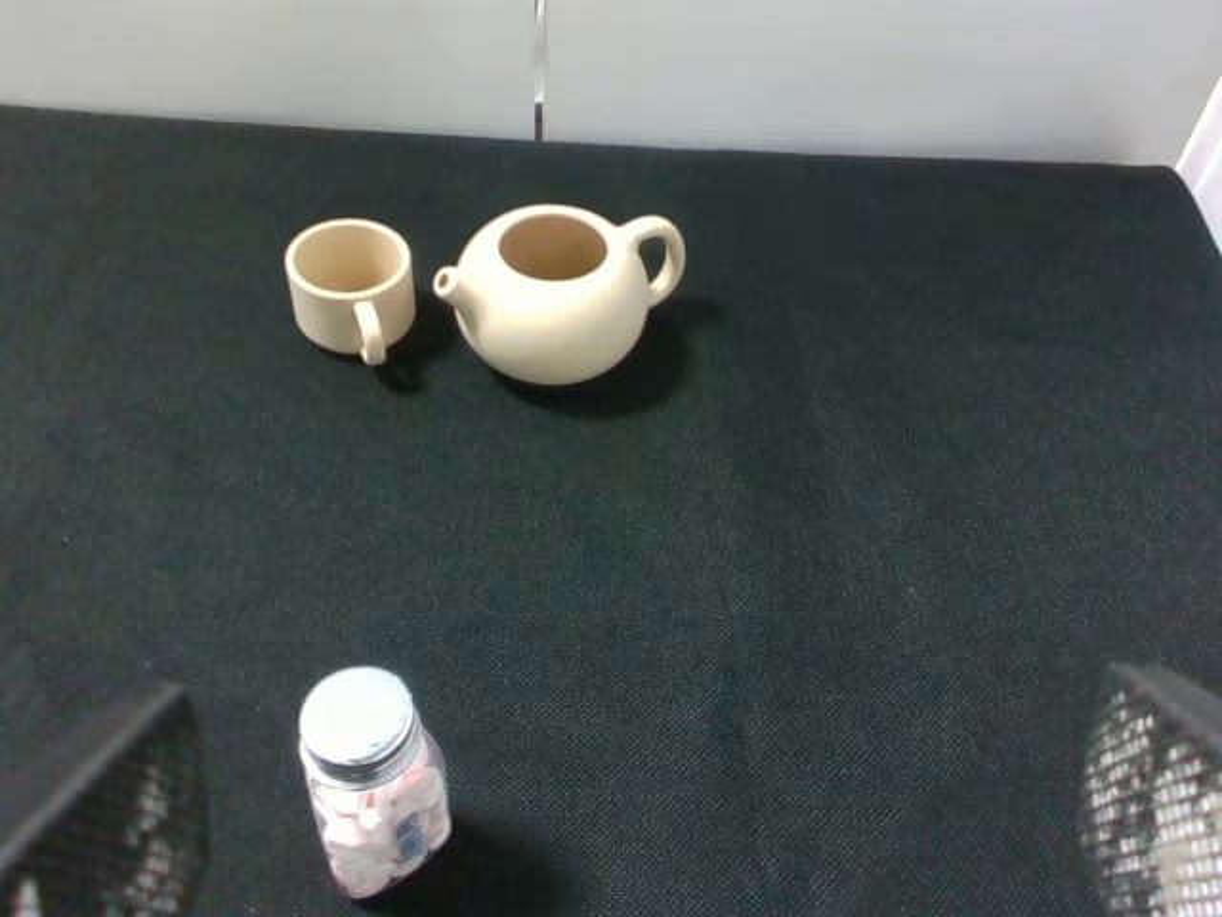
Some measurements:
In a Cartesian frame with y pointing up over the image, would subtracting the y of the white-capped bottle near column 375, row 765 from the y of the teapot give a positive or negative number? positive
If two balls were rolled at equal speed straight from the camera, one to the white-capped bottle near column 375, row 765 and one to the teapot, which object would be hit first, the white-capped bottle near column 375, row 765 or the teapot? the white-capped bottle
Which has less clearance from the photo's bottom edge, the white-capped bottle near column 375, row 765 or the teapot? the white-capped bottle
